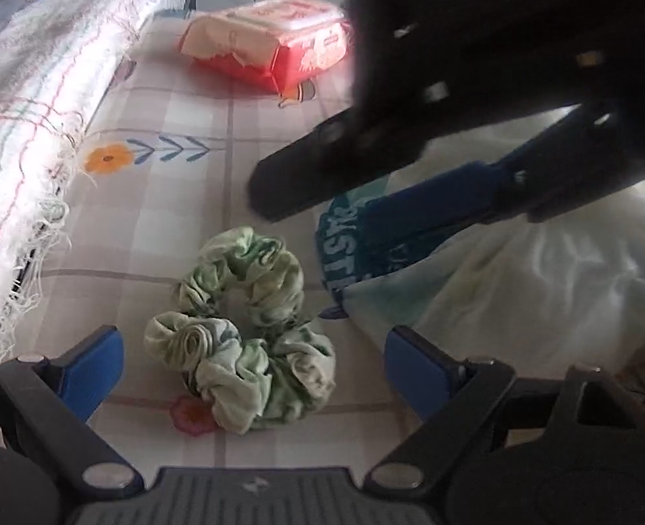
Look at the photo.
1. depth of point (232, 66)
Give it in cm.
41.6 centimeters.
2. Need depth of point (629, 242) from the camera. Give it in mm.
189 millimeters.
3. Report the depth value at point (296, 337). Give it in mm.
196 millimeters.
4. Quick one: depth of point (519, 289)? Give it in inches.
7.6 inches.
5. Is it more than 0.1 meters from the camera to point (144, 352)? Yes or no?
Yes.
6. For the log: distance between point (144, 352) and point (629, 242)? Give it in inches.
9.0 inches.
